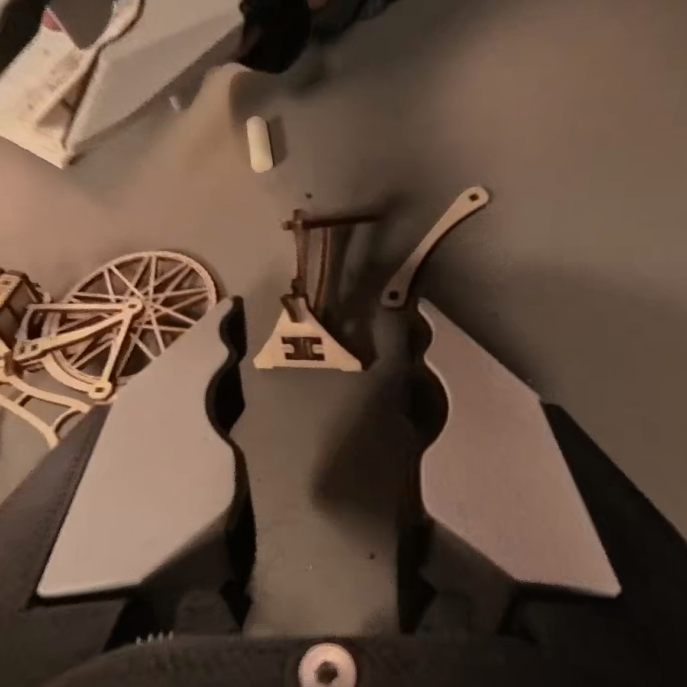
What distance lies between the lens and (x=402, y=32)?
228 mm

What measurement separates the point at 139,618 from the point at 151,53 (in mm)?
140

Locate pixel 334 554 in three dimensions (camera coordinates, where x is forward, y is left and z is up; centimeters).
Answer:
(14.1, 0.3, -6.3)

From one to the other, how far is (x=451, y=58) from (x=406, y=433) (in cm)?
16.7

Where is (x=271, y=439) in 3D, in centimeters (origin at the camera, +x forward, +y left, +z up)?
(16.2, 2.5, -3.3)

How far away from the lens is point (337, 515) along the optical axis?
5.74 inches

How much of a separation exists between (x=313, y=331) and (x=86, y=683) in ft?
0.388

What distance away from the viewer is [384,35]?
0.232 m

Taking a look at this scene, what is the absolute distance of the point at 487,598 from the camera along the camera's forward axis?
0.215ft

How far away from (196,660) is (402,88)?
0.732 feet

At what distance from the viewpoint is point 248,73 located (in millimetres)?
250

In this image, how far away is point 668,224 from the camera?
0.508 feet

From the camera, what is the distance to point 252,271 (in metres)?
0.195

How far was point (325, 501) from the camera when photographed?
0.148m

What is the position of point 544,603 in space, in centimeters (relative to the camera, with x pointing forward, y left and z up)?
(6.1, -2.6, -3.4)

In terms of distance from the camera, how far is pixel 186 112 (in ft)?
0.822
